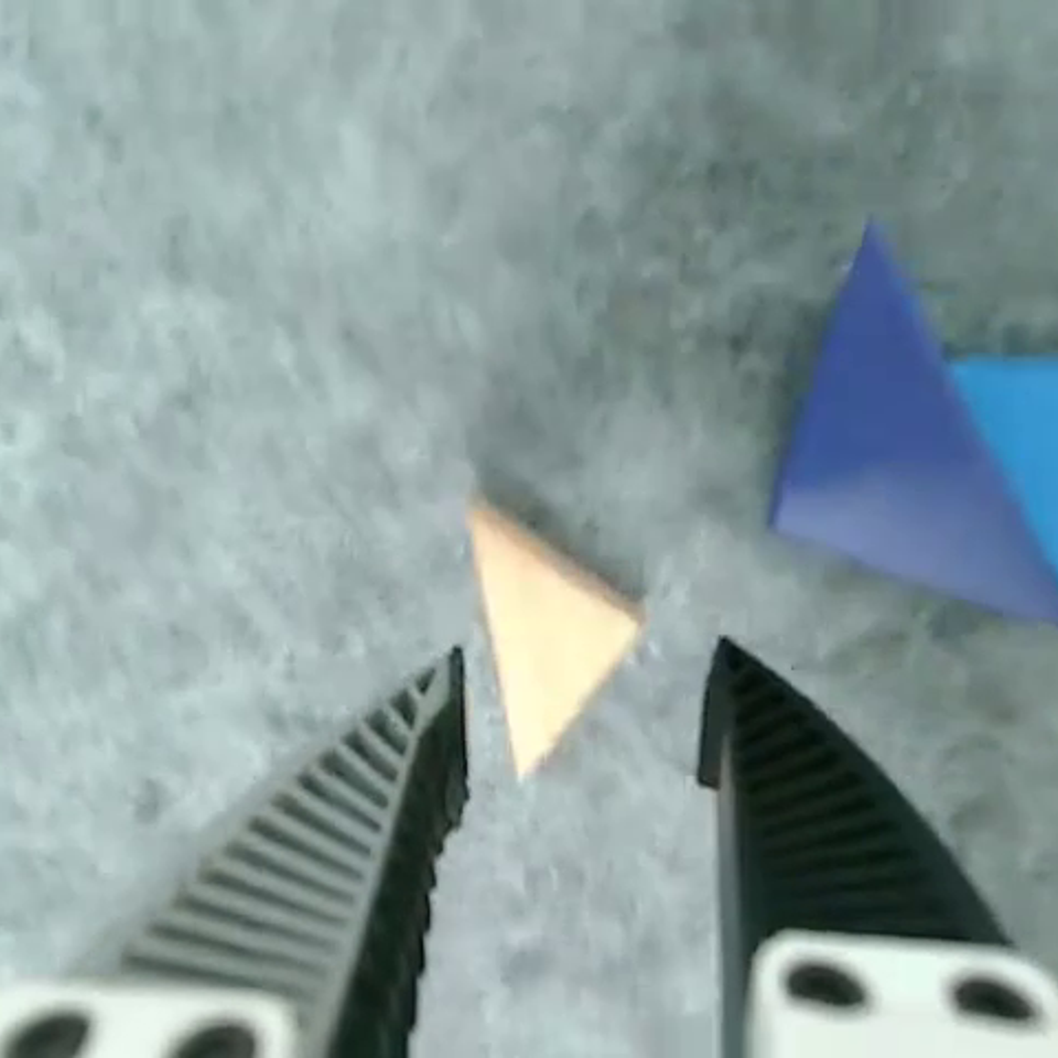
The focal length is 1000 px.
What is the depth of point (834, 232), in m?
0.153
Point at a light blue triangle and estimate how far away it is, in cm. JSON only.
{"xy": [1032, 408], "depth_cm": 15.0}
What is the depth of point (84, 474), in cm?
16.4
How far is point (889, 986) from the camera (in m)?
0.072
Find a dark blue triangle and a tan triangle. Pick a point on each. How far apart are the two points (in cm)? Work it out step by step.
Dark blue triangle: at (891, 483), depth: about 14.8 cm
Tan triangle: at (563, 627), depth: about 15.8 cm
Difference across the image: about 5.3 cm
Depth difference = 15.8 - 14.8 = 1.0 cm
Total distance = sqrt(difference across the image^2 + depth difference^2) = sqrt(5.3^2 + 1.0^2) = 5.4 cm
